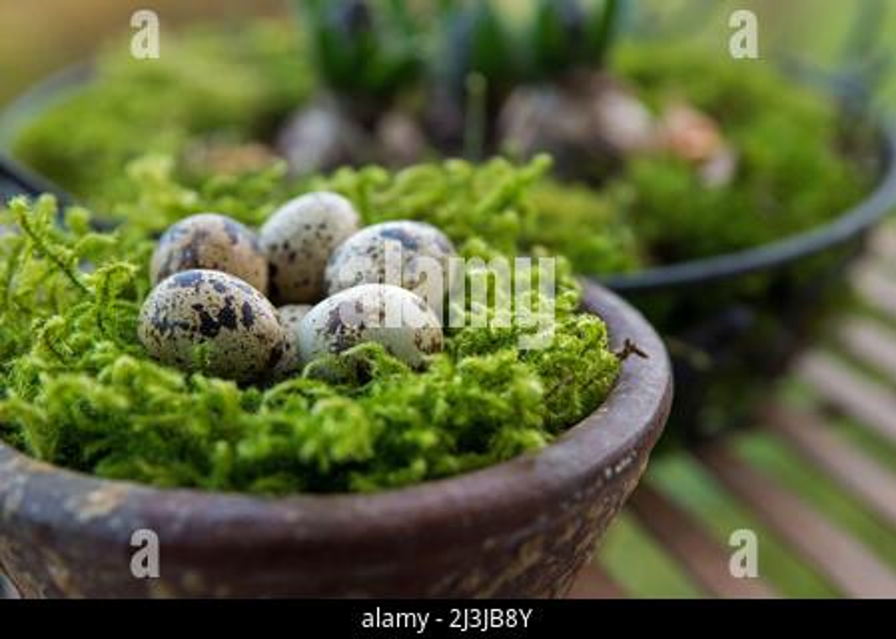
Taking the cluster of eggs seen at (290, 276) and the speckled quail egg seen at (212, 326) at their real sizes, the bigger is the cluster of eggs.
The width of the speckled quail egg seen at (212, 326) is 2.2 centimeters.
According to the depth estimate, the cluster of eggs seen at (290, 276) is 44.3 centimeters from the camera.
